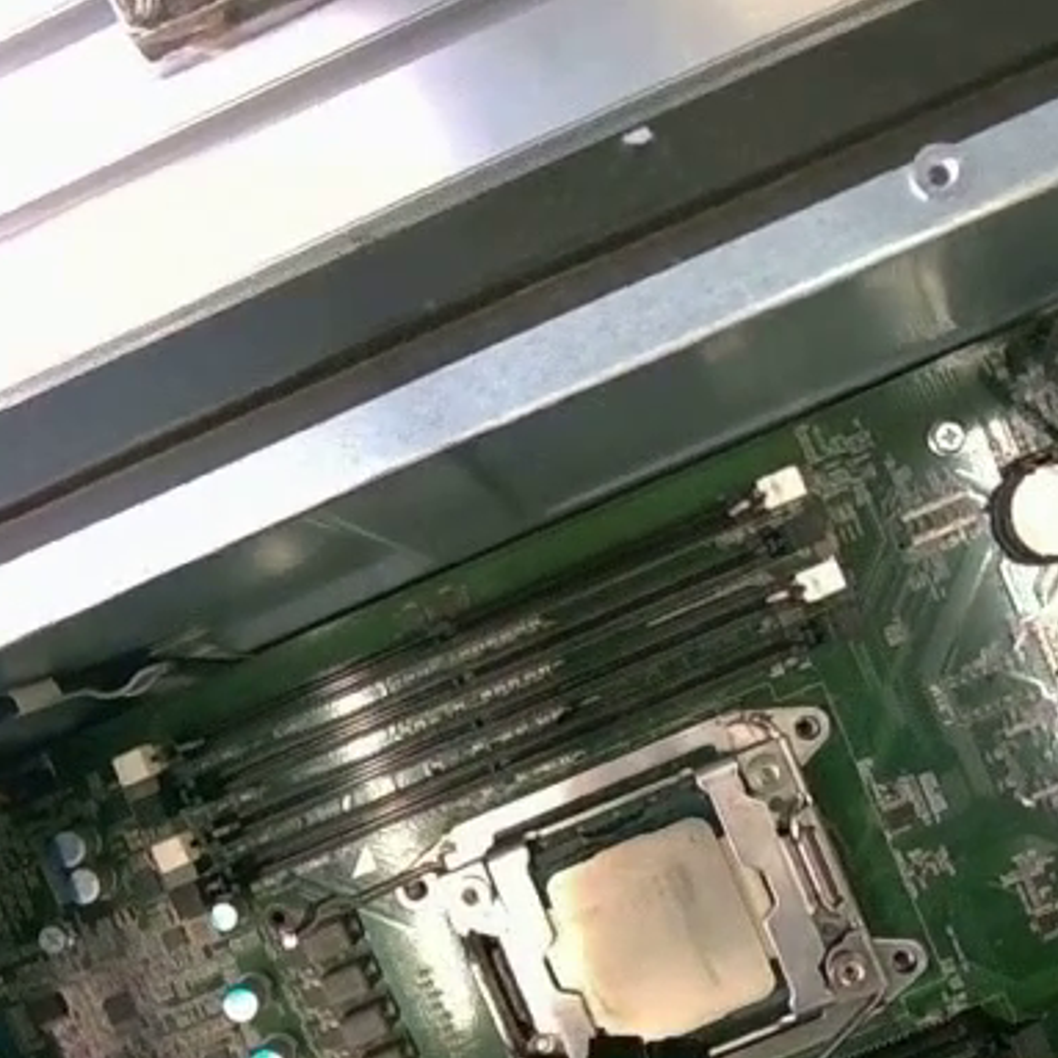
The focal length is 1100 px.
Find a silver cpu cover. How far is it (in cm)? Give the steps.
Pixel: (658, 893)
Endpoints: (487, 994), (832, 854)
Apparent size = sqrt((832 - 487)^2 + (994 - 854)^2) = 372 px
Physical size: about 8.2 cm
Distance = focal length * physical size / apparent size = 1100 * 8.2 / 372 = 24.2 cm
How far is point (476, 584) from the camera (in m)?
0.24
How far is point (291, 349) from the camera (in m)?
0.09
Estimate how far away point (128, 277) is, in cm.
27.1
